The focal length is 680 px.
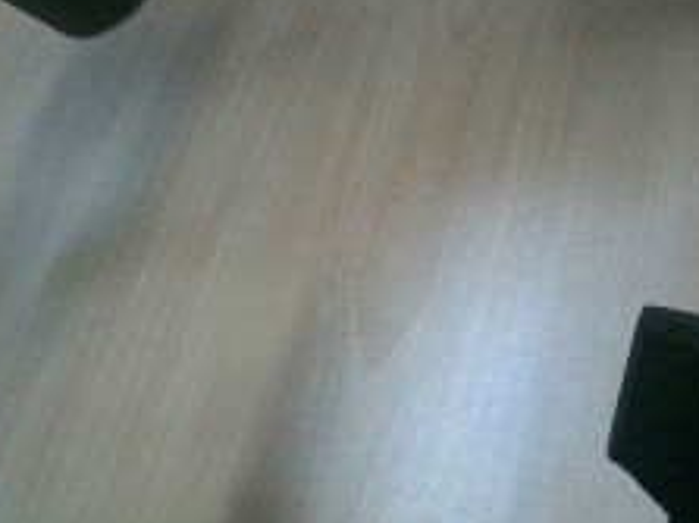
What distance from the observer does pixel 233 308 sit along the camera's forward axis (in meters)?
0.198

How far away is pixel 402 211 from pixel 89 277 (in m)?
0.100

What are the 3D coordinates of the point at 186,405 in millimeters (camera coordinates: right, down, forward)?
(-45, 40, 184)

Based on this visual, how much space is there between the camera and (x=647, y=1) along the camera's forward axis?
0.286 metres

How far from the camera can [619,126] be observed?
0.256 metres

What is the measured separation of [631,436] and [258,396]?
0.378 feet

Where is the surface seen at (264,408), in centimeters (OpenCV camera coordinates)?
(-2.4, 4.1, 18.8)

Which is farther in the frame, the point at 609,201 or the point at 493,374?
the point at 609,201

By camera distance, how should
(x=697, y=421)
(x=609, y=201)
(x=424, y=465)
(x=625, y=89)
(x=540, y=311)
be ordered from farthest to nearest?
(x=625, y=89) > (x=609, y=201) > (x=540, y=311) > (x=424, y=465) > (x=697, y=421)

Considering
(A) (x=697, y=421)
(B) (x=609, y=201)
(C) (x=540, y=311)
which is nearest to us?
(A) (x=697, y=421)

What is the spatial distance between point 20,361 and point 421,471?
116mm

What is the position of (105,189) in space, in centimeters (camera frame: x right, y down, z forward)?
(-7.6, -2.3, 20.6)

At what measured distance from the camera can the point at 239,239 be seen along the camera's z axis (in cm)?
20.8

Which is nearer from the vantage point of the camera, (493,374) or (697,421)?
(697,421)

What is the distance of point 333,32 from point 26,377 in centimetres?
15.8

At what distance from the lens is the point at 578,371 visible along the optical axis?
0.701 feet

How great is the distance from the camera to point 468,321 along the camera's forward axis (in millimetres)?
213

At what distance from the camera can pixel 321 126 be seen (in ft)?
0.760

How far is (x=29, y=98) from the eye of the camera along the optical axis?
21.3cm

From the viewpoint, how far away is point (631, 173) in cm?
24.9

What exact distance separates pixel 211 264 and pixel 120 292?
0.029 metres

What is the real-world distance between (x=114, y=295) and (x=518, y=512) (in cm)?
12.8

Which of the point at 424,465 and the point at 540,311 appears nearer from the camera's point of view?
the point at 424,465
